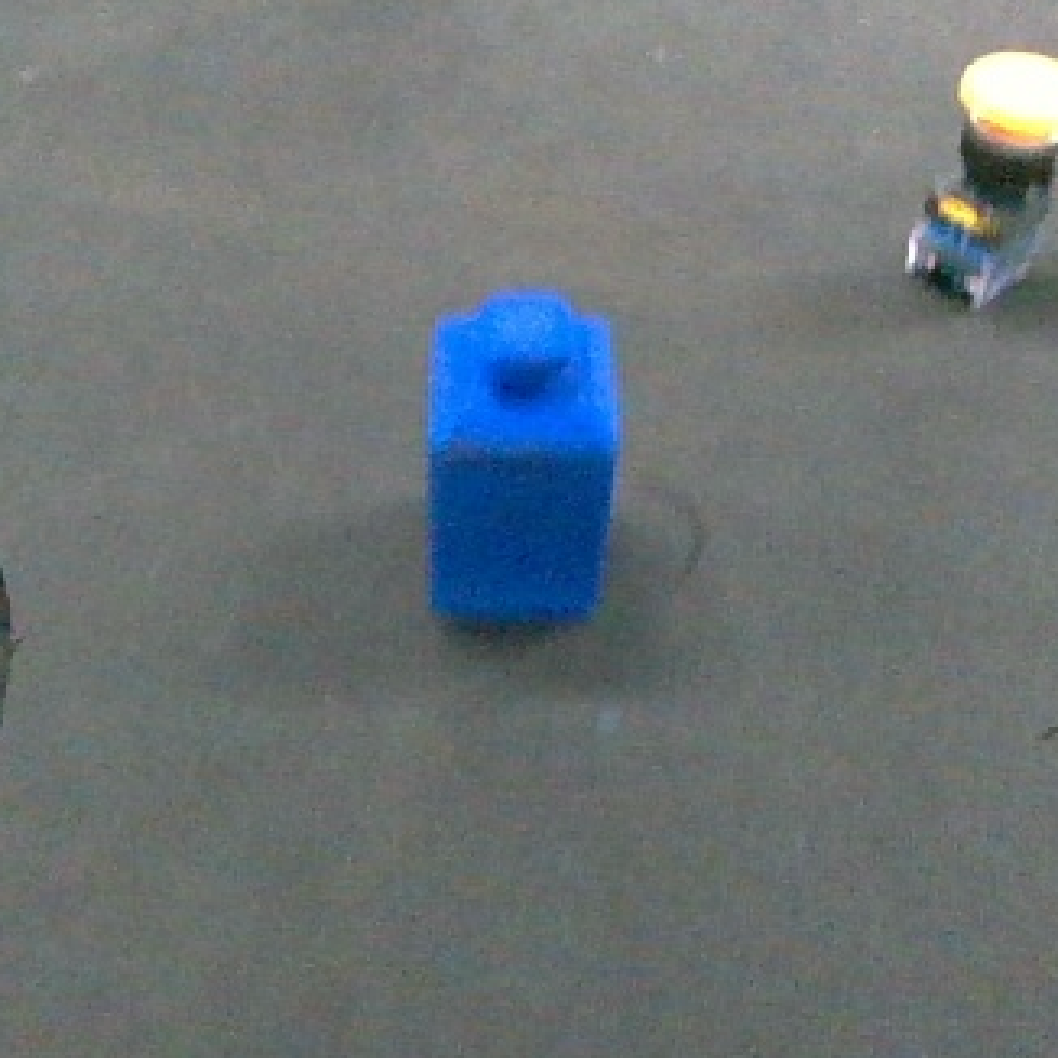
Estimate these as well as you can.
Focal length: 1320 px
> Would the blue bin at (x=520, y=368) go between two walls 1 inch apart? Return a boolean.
False
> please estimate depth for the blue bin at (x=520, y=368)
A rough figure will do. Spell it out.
Twelve inches.
